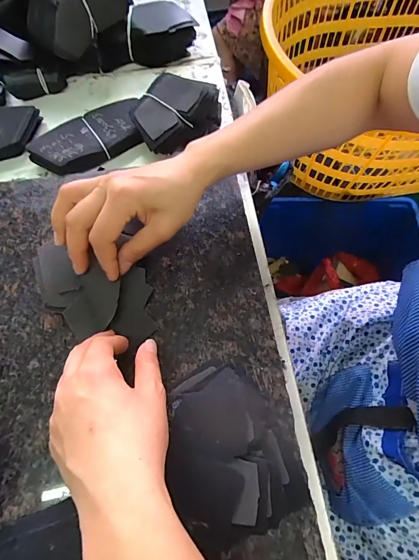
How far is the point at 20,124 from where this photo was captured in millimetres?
435

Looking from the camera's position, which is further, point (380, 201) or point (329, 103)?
point (380, 201)

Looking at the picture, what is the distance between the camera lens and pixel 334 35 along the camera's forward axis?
0.81m

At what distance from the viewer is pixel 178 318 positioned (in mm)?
335

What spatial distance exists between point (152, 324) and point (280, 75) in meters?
0.48

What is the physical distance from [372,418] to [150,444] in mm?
324

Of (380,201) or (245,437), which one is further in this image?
(380,201)

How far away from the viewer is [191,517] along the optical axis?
236mm

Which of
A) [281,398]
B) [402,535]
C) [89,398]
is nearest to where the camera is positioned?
[89,398]

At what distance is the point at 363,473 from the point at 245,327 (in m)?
0.20

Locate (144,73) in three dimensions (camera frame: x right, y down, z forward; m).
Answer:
(-0.098, -0.315, 0.500)

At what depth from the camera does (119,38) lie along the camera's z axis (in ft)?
1.63

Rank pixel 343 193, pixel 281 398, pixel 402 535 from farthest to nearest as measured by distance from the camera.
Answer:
pixel 343 193
pixel 402 535
pixel 281 398

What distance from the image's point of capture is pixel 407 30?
30.69 inches

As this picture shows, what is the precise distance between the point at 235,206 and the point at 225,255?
0.213 ft

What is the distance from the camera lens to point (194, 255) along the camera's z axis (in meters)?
0.36

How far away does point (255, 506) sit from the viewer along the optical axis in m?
0.23

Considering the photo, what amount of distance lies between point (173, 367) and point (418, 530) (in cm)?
29.4

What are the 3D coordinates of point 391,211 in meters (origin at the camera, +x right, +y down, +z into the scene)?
(0.443, -0.167, 0.797)

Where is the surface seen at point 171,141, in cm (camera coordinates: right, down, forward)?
(-4.6, -16.8, 39.9)

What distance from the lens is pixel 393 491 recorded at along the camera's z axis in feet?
1.11

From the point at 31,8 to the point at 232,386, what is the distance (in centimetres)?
51.9

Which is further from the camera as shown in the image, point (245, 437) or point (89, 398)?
point (245, 437)
